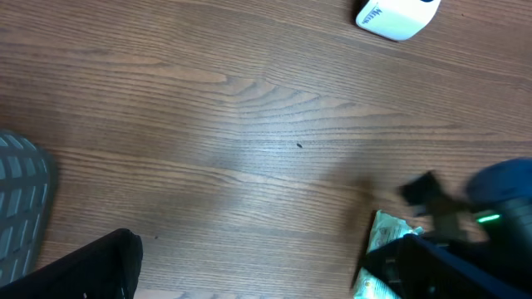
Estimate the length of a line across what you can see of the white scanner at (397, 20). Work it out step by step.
Actual size ≈ 9.4 cm
Endpoints: (356, 20), (430, 20)
Size in pixels = 430 - 356 = 74 px
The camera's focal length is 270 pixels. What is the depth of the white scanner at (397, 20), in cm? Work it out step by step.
Distance from the camera = focal length × actual size / size in pixels = 270 × 9.4 / 74 = 34.3 cm
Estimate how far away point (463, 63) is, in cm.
43.0
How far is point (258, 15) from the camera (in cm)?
36.5
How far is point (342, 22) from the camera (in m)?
0.388
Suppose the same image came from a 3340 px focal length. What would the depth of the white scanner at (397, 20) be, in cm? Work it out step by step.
Distance from the camera = focal length × actual size / size in pixels = 3340 × 9.4 / 74 = 424.3 cm
